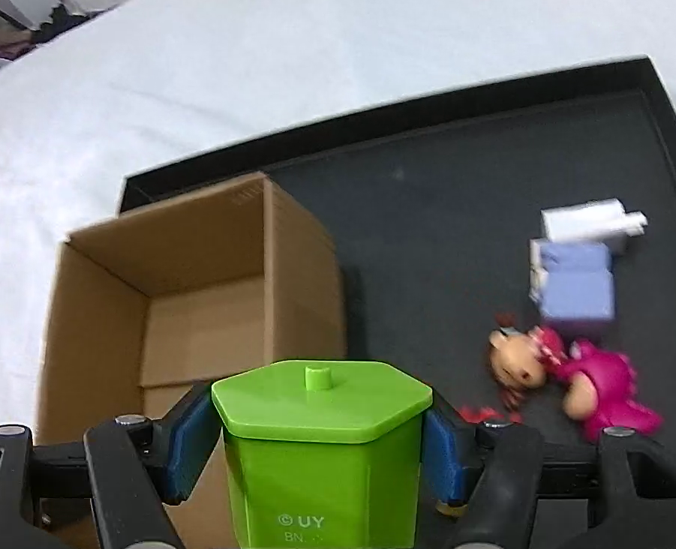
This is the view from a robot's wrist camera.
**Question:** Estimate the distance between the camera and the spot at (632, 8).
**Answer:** Looks like 365 mm.

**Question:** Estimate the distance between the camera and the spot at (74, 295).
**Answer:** Looks like 315 mm.

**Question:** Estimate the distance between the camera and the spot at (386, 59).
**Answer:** Looks like 433 mm.

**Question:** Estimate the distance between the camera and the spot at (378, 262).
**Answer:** Looks like 352 mm.

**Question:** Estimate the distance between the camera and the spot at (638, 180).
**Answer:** Looks like 311 mm.

